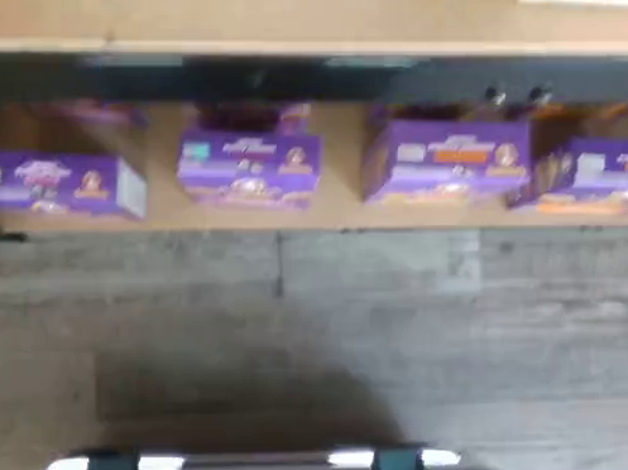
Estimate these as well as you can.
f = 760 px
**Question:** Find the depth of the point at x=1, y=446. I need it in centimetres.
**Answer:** About 96.4 cm

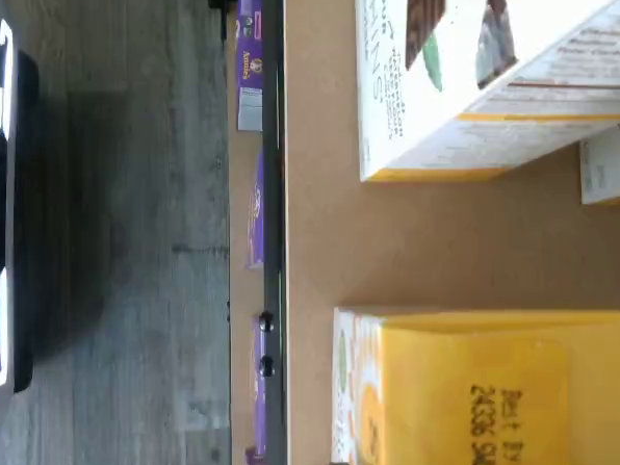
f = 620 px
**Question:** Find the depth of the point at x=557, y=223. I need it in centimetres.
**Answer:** About 25.7 cm

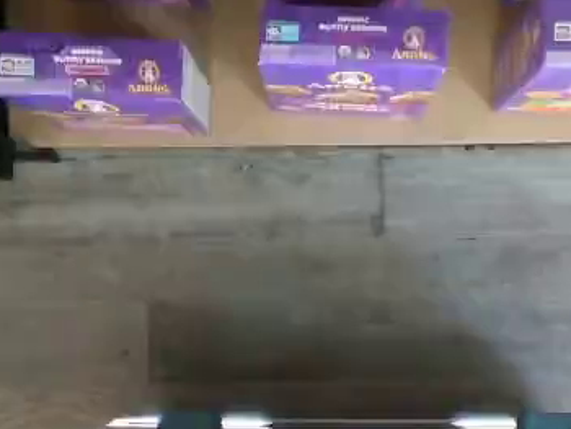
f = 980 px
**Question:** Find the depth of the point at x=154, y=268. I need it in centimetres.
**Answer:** About 100.9 cm

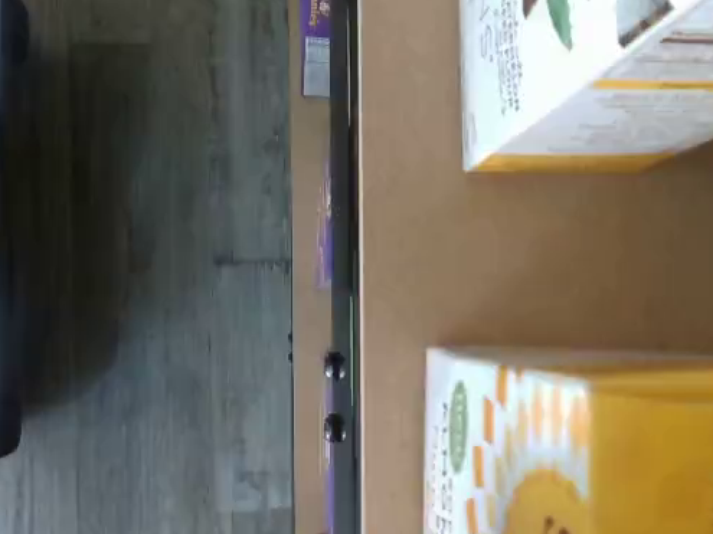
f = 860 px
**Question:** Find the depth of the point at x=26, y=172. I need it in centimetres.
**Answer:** About 94.3 cm

